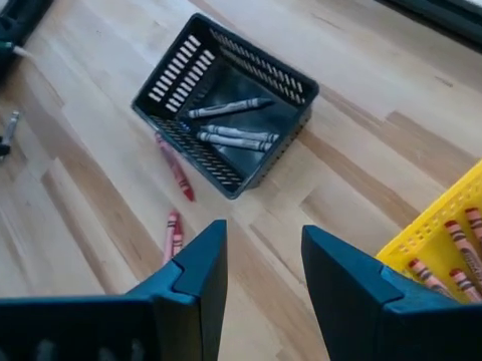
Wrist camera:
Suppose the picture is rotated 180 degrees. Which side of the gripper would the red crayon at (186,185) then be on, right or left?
Right
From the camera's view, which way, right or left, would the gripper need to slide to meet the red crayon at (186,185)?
Left
